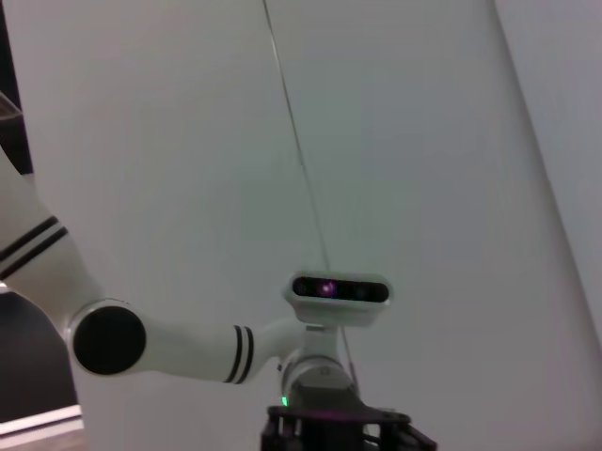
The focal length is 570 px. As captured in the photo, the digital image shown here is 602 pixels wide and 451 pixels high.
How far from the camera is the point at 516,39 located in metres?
0.90

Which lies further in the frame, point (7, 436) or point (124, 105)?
point (7, 436)

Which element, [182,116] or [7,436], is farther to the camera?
[7,436]

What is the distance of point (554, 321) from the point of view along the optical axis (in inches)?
34.55

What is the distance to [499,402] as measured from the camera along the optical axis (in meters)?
0.85

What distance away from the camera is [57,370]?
2793 mm

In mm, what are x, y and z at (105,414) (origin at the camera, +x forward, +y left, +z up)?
(773, 271, -253)

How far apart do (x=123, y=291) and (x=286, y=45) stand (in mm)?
429

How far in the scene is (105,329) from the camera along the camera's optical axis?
51.7cm

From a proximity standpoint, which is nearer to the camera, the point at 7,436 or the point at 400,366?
the point at 400,366

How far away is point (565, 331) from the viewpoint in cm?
87.7

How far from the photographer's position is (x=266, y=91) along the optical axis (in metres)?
0.84

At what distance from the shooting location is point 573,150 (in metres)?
0.83

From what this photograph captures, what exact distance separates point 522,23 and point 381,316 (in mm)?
497

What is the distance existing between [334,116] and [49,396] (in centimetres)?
252.7

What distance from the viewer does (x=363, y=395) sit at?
2.735 ft

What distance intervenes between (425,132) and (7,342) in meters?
2.60

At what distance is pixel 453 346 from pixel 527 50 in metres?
0.47

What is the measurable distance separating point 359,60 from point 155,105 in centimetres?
31.1

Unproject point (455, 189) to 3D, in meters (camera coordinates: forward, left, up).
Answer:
(0.878, -0.228, 0.058)

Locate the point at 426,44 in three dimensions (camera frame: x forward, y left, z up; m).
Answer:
(0.883, -0.183, 0.281)
